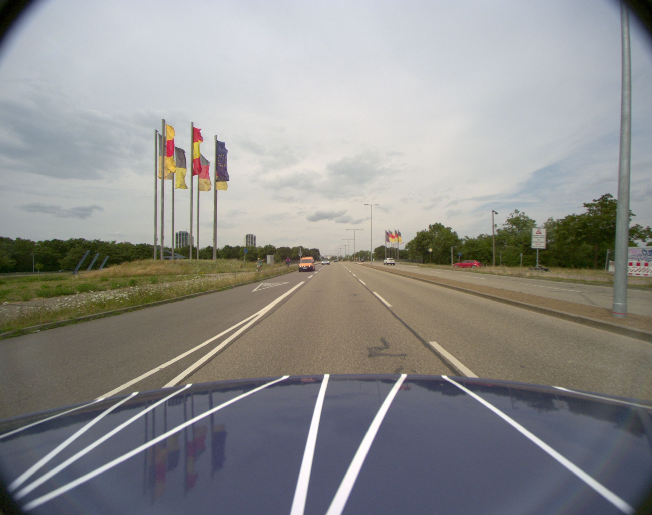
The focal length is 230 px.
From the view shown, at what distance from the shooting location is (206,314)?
297 inches

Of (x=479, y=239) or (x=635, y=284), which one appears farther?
(x=479, y=239)

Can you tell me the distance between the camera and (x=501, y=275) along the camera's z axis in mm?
19851

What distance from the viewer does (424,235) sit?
55913 millimetres

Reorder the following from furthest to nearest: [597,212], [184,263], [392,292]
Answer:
[597,212], [184,263], [392,292]

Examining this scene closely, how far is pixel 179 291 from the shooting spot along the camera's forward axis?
10.8 m

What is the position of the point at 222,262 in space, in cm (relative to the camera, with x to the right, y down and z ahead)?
(-1455, 38, 3182)

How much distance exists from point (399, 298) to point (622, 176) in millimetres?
6436

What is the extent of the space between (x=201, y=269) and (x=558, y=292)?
96.4 ft

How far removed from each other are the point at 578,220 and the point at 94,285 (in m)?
51.7

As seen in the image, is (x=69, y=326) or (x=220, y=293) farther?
(x=220, y=293)

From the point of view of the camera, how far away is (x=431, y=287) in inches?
477

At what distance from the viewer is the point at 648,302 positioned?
324 inches

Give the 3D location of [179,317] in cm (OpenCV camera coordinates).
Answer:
(-474, 183, 736)

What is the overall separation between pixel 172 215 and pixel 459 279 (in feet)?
131

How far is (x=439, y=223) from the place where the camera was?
181 ft

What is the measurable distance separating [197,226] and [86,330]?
29006 millimetres

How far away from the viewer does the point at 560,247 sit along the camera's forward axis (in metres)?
34.7

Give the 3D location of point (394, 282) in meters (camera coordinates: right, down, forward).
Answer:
(4.40, 1.47, 14.93)

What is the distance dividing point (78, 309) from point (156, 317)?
2295 millimetres

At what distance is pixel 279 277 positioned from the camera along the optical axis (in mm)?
21542

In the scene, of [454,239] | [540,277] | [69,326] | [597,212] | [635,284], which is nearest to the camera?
[69,326]

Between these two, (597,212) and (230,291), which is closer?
(230,291)
